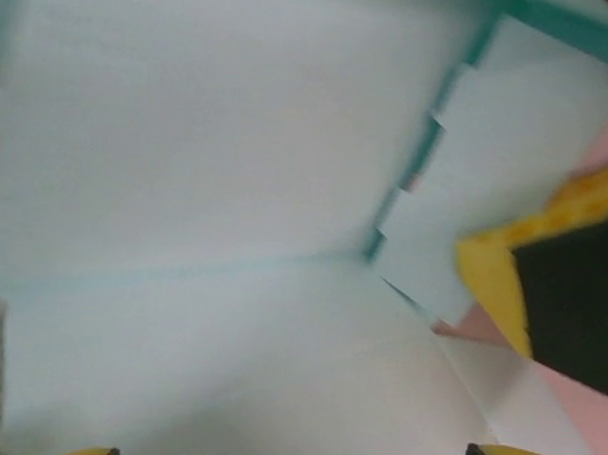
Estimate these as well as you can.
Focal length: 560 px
Question: How far into the scene is the surface at (487, 39), counting from the camera (centimetres)?
Answer: 17.0 centimetres

Question: The surface at (388, 208) or the surface at (524, 57): which one is farther away from the camera?
Answer: the surface at (388, 208)

Question: Tell me the distance between the surface at (524, 57) and the surface at (388, 208). Report lengths in centimetres.
Answer: 6.2 centimetres

Question: What's the depth of the surface at (449, 23) in this frame (centimetres)?
Answer: 16.2 centimetres

Question: Please verify whether the lens is less than 32 centimetres from the surface at (581, 87). (yes/no)
Answer: yes

Question: In this picture, how far from the camera is the surface at (469, 110) (centimetres)?
Answer: 17.3 centimetres

